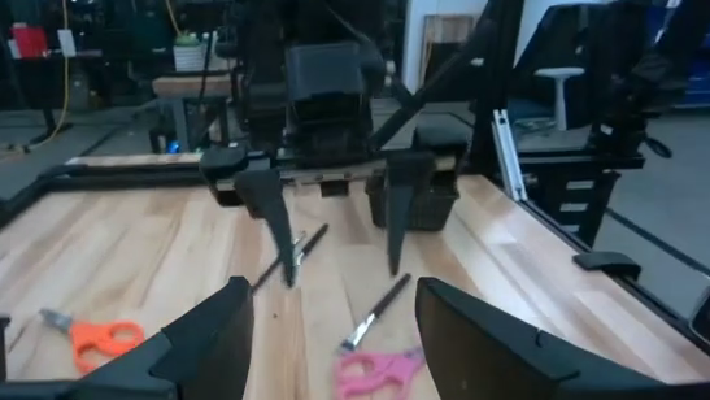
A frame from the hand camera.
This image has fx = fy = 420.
To approach the orange scissors at pixel (91, 337) from its side facing toward the gripper, should you come in from the right or left, in the camera's view? right
If the orange scissors at pixel (91, 337) started tipping sideways toward the pink scissors at pixel (395, 368), which side of the orange scissors at pixel (91, 337), left or right as the camera sees it, would need a brace? right
